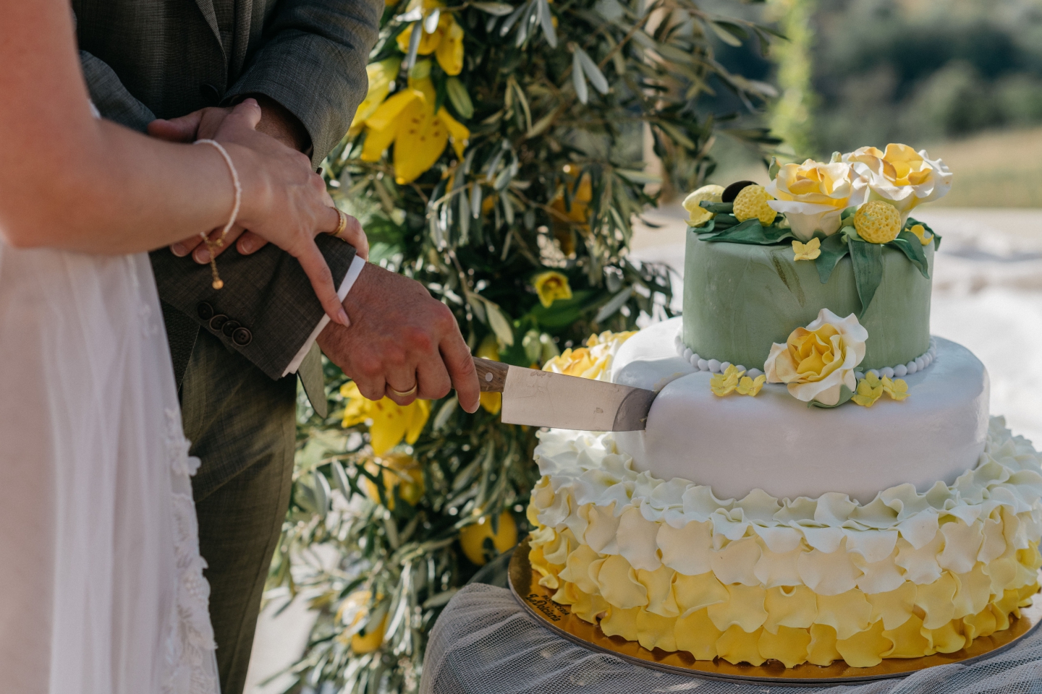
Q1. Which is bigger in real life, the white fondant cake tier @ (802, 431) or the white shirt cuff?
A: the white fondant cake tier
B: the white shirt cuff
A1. A

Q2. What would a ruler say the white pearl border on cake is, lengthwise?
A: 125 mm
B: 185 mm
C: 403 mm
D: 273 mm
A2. B

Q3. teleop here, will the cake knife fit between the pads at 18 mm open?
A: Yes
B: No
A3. B

